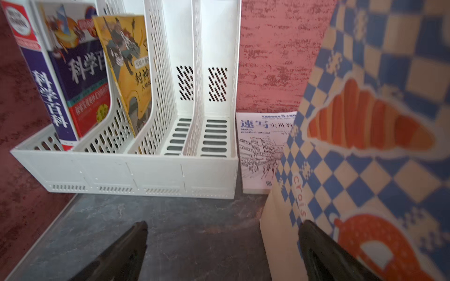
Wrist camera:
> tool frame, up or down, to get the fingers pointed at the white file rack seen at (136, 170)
In the gripper's own frame, the vertical direction toward the white file rack seen at (136, 170) is down.
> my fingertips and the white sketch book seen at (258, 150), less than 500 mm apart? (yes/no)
yes
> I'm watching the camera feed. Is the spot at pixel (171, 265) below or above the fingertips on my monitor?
The spot at pixel (171, 265) appears below the fingertips in the picture.
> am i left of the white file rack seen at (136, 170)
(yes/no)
no
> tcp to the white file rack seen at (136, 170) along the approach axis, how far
Still 12.9 cm.
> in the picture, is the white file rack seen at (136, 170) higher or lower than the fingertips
The white file rack seen at (136, 170) is higher in the picture.
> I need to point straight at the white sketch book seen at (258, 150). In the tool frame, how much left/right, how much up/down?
Move the gripper 7.9 cm right and 9.6 cm down.
